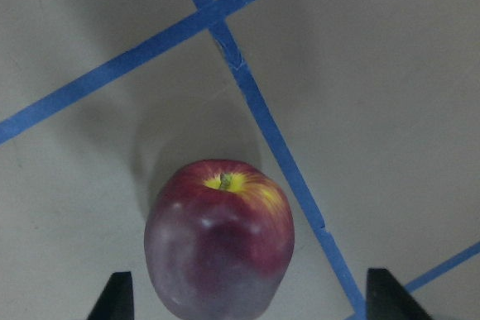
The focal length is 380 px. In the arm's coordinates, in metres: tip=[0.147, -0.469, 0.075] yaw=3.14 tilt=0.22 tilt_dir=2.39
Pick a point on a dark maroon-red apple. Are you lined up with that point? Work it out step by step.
Dark maroon-red apple: at (219, 238)
Going straight down, the gripper lands at: (235, 249)
Offset right in the picture ≈ -0.007 m
Offset up in the picture ≈ 0.006 m
Picture right, in the arm's axes = (cos(yaw), sin(yaw)) = (cos(3.14), sin(3.14)) = (-1.000, 0.002)
Picture up, in the arm's axes = (-sin(yaw), cos(yaw)) = (-0.002, -1.000)
Move = offset right · picture right + offset up · picture up = -0.007 · (-1.000, 0.002) + 0.006 · (-0.002, -1.000) = (0.007, -0.006) m
Goal = tip + move = (0.147, -0.469) + (0.007, -0.006) = (0.154, -0.475) m
Length of the move = √(0.007² + (-0.006)²) = 0.009 m
Lined up (within 0.02 m)? 0.009 < 0.02, so yes
